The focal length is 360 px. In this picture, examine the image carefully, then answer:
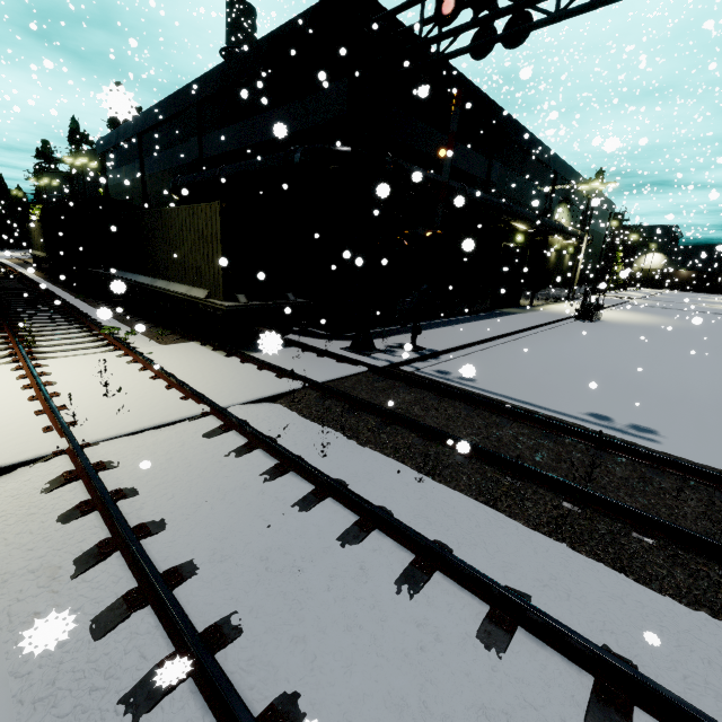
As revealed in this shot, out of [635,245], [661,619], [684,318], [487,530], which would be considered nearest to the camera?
[661,619]

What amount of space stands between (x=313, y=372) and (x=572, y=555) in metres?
6.58

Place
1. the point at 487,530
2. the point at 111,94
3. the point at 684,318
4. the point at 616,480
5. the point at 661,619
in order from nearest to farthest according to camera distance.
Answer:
the point at 111,94 < the point at 661,619 < the point at 487,530 < the point at 616,480 < the point at 684,318

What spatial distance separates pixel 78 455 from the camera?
4773mm

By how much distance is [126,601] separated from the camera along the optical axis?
3.06 m

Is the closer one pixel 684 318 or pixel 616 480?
pixel 616 480

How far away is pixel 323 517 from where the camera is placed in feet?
14.0

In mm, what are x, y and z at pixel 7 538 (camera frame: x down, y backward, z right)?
(1857, -3773, -3697)

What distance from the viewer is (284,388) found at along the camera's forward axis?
796 cm

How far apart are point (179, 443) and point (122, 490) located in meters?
1.27

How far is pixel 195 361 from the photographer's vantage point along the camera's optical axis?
31.3ft

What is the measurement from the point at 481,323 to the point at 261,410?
587 inches

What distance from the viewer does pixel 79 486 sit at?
14.8ft

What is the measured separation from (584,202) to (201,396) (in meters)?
37.2

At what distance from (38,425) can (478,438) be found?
24.2 ft

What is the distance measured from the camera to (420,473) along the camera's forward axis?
5.16 m

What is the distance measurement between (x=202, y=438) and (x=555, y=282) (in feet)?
118

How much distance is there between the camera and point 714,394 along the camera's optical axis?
10523 millimetres

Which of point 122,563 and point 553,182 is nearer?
point 122,563

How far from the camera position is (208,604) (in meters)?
3.12

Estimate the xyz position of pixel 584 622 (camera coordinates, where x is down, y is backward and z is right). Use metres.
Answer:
(2.31, -3.19, 1.98)

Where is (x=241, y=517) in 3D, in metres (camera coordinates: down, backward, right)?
(1.81, -4.19, -1.38)

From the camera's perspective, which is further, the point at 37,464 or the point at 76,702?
the point at 37,464
